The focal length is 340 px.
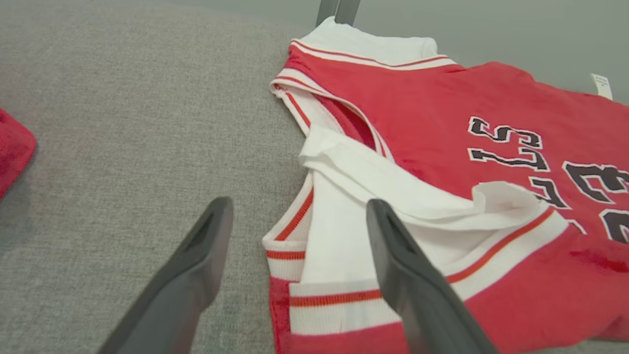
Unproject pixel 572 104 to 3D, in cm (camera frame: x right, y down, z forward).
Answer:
(24.8, -7.0, 33.8)

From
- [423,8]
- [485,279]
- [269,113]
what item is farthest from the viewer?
[423,8]

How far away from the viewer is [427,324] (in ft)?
0.219

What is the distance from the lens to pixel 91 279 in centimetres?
13.0

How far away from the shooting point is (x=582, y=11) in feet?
2.307

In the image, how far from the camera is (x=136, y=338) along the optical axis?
2.29 inches

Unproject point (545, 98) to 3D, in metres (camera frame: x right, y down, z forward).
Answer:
(0.214, -0.073, 0.325)

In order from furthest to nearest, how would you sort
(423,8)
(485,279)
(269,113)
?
(423,8) → (269,113) → (485,279)

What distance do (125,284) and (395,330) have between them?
0.111 meters

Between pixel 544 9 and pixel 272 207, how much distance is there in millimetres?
786

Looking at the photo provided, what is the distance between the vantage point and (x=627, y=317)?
0.168m

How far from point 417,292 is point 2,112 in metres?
0.226

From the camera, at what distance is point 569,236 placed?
19.0cm

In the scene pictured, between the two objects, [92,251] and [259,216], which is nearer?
[92,251]

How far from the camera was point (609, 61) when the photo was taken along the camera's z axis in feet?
2.603

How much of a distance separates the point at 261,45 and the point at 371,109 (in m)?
0.121

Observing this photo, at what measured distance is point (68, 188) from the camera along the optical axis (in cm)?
15.5

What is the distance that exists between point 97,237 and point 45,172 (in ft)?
0.171

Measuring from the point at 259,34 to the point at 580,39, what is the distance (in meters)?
0.771

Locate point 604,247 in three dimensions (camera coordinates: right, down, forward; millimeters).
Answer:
(166, 40, 198)

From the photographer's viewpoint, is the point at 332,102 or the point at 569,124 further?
the point at 569,124

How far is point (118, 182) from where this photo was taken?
0.163 meters

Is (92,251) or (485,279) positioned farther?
(485,279)
